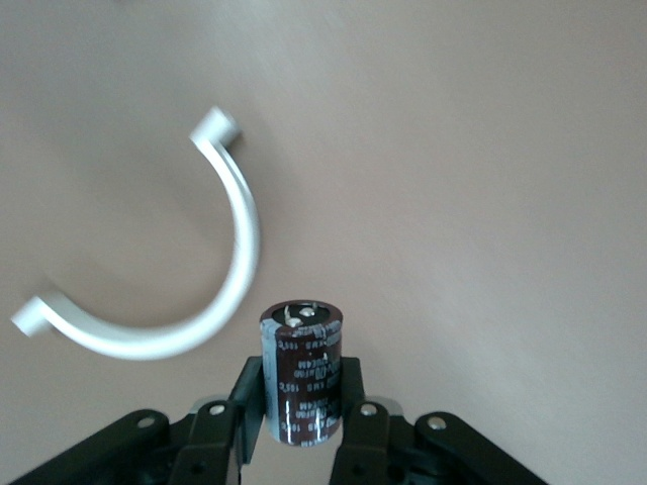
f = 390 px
How wide does the electrolytic capacitor measure? Roughly is fine. 3 centimeters
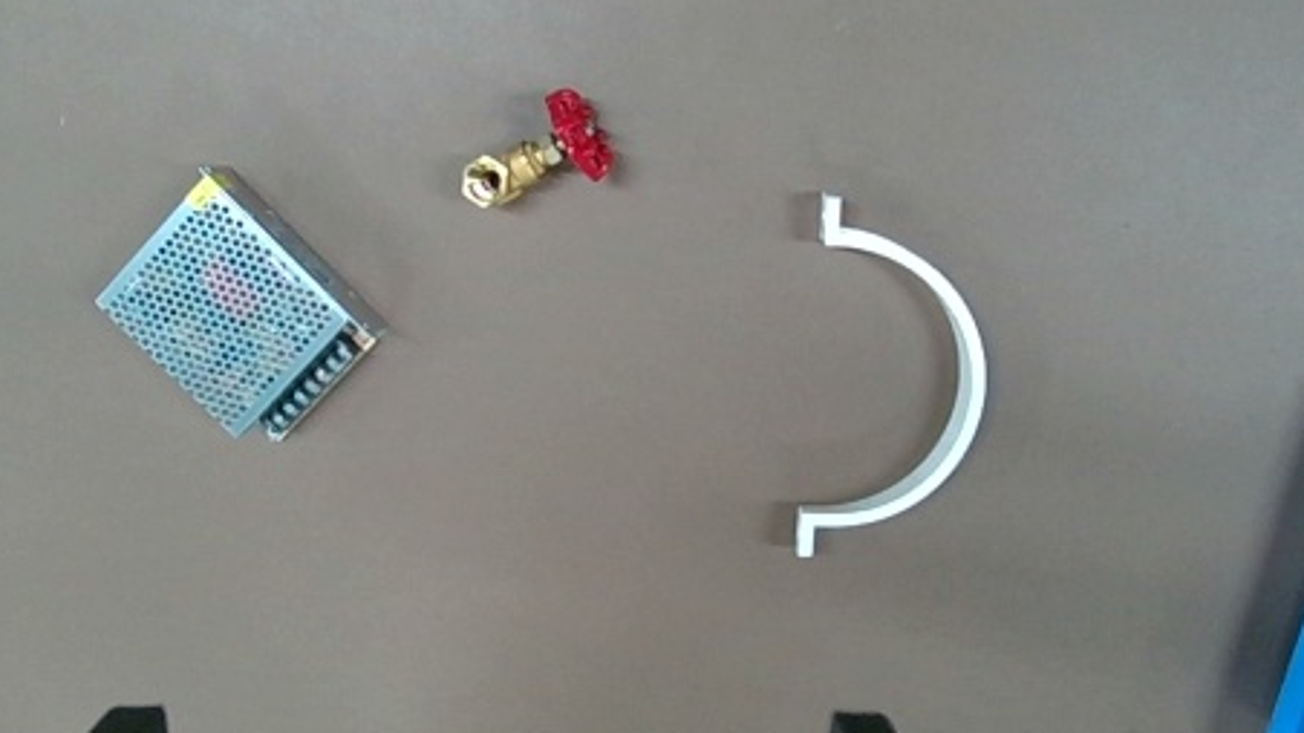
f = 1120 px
How wide does the perforated metal power supply box measure? Roughly is fine. 13 centimeters
